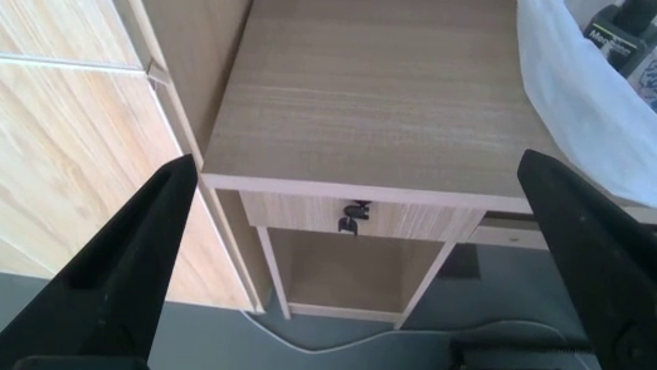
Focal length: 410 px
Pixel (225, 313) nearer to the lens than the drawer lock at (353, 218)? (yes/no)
no
